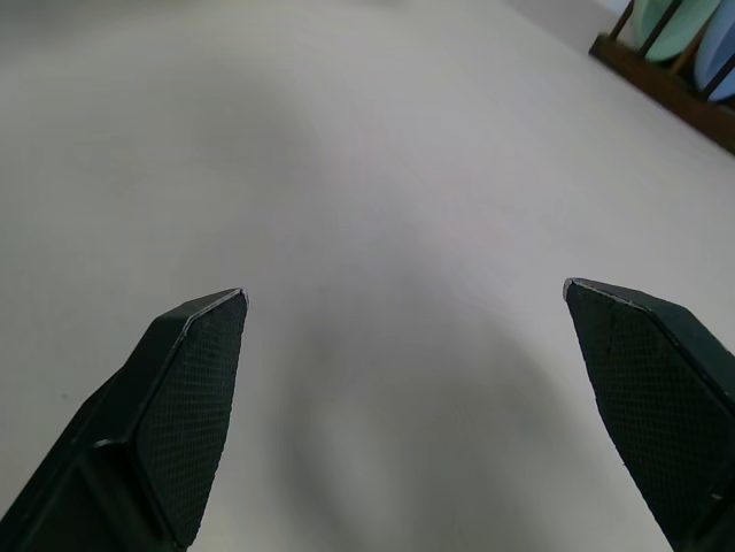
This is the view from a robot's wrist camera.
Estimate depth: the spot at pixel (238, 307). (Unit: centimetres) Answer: 9.8 cm
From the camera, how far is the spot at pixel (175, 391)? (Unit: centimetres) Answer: 6.6 cm
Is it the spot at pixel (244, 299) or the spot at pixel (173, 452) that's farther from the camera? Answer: the spot at pixel (244, 299)
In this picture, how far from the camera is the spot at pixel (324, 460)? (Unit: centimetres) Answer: 14.0 cm
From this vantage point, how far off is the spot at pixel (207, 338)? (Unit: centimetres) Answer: 7.9 cm
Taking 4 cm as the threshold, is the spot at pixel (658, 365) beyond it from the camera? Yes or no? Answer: yes
